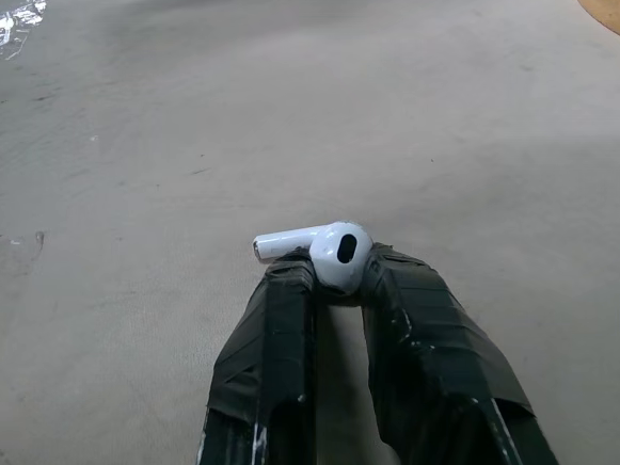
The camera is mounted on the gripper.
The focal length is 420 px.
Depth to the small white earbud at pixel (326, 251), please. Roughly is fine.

About 9 cm.

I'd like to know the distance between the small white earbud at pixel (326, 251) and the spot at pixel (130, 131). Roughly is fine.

About 10 cm.

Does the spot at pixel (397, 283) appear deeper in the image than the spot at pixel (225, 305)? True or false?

False.

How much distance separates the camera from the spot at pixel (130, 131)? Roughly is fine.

About 15 cm.

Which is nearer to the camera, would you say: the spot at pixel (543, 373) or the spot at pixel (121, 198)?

The spot at pixel (543, 373).

